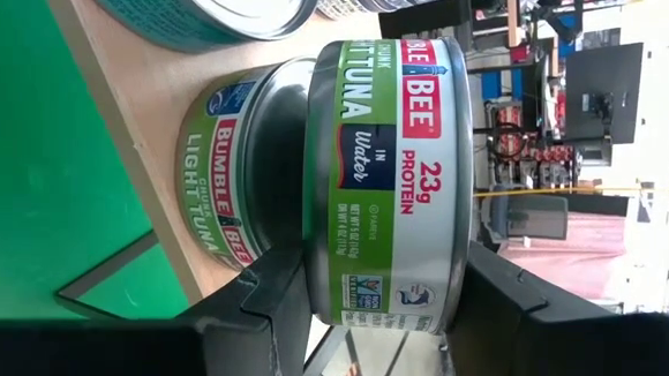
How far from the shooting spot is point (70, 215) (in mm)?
231

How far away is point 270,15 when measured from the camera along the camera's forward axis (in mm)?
115

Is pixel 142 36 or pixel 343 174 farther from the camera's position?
pixel 142 36

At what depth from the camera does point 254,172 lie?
109 millimetres

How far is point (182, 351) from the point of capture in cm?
3.5

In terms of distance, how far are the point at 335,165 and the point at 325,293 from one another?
0.100 feet

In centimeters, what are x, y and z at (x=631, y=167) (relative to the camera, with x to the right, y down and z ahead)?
(290.3, -19.6, 356.1)

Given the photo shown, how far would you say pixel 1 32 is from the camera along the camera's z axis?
0.655 ft

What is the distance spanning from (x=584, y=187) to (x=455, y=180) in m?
4.50

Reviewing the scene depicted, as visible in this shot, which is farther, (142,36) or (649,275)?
(649,275)

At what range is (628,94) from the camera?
235.8cm

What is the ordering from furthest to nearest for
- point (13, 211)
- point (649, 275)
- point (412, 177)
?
point (649, 275), point (13, 211), point (412, 177)

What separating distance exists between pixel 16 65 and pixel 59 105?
2.7 centimetres

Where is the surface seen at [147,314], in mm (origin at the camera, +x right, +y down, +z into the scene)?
(-135, 91, 274)

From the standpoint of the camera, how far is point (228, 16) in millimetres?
101

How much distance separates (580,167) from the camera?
11.937 feet

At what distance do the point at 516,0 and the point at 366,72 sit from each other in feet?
8.44
